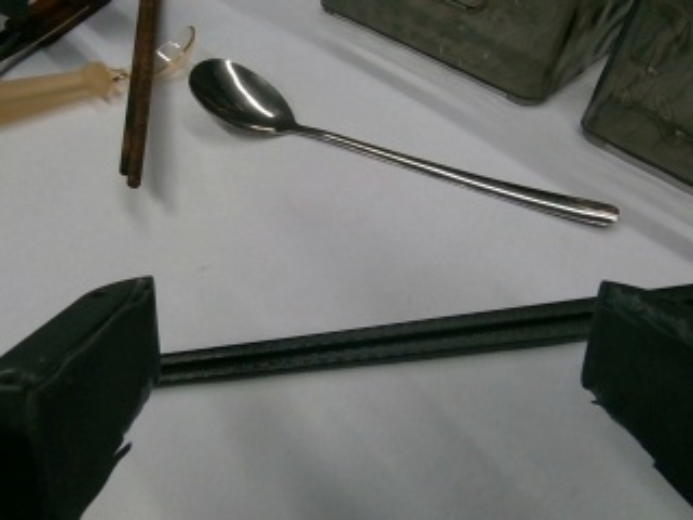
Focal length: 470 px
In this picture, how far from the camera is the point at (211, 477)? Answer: 122 millimeters
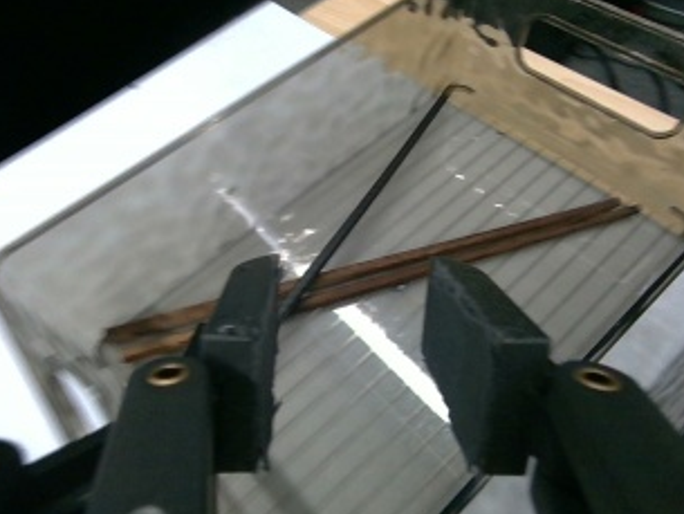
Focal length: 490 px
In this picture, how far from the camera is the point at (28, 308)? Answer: 172 millimeters
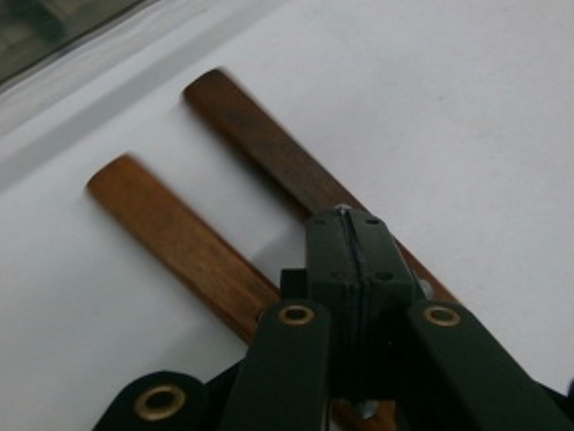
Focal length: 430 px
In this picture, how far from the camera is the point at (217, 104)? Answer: 134 millimeters
